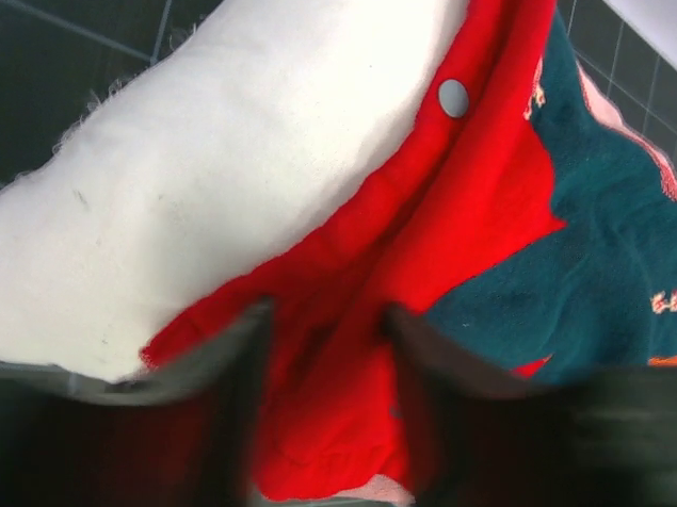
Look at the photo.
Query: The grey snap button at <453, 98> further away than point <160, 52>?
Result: no
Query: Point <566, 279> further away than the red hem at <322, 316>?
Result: yes
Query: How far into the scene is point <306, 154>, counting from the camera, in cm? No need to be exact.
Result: 14 centimeters.
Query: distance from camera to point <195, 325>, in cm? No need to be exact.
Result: Estimated at 14 centimeters.
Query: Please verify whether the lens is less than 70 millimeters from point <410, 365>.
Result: no
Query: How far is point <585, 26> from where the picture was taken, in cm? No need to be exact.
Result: It's roughly 52 centimeters from the lens.
